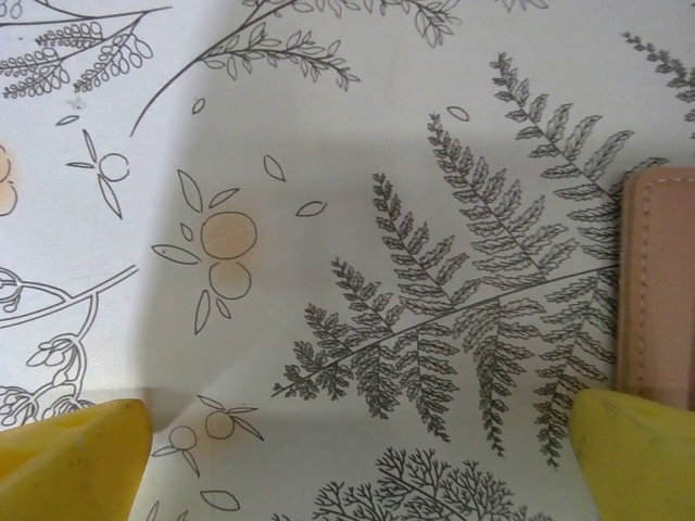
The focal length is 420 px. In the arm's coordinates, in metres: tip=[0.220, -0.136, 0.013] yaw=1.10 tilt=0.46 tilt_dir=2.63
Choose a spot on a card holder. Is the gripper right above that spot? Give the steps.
Card holder: at (657, 254)
Where the gripper would land: (359, 412)
Offset right in the picture ~ 0.064 m
Offset up in the picture ~ 0.035 m
Picture right, in the arm's axes = (cos(yaw), sin(yaw)) = (cos(1.10), sin(1.10)) = (0.454, 0.891)
Picture up, in the arm's axes = (-sin(yaw), cos(yaw)) = (-0.891, 0.454)
Move = offset right * picture right + offset up * picture up = 0.064 * (0.454, 0.891) + 0.035 * (-0.891, 0.454) = (-0.002, 0.073) m
New position = tip + move = (0.220, -0.136) + (-0.002, 0.073) = (0.218, -0.063) m
Distance to move = sqrt((-0.002)**2 + 0.073**2) = 0.073 m
Lined up (within 0.02 m)? 0.073 >= 0.02, so no
